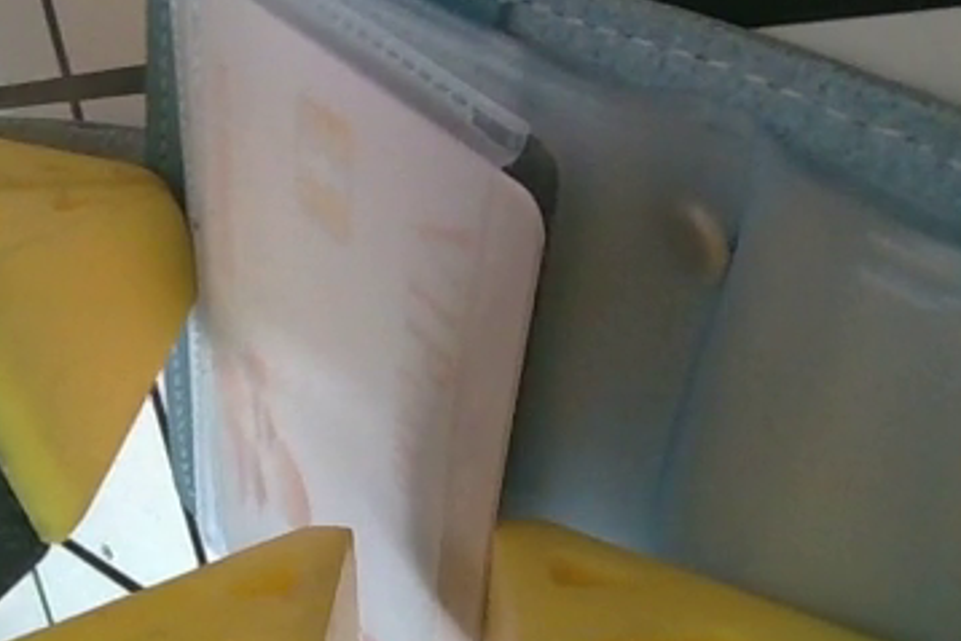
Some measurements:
In the end effector's frame, what displacement reaches the credit card at [355, 258]?

left by 1 centimeter, up by 2 centimeters and forward by 2 centimeters

